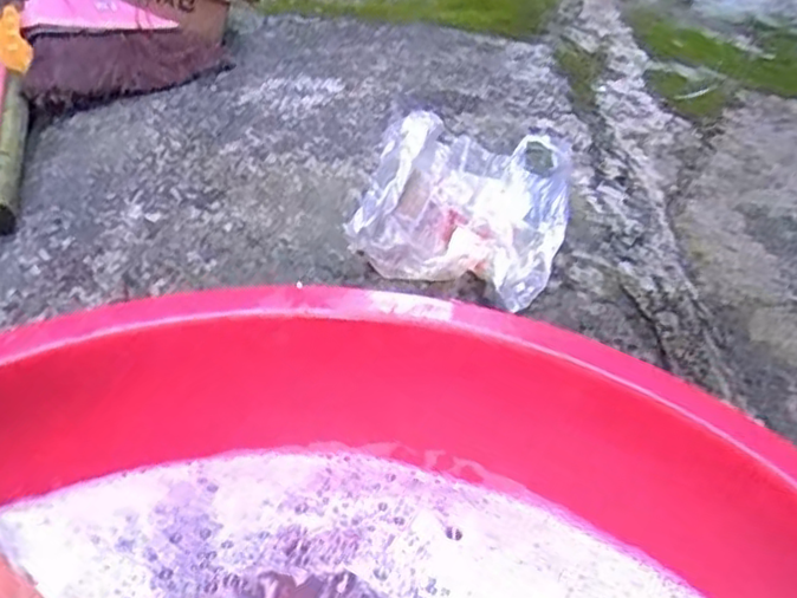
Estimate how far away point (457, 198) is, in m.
0.920
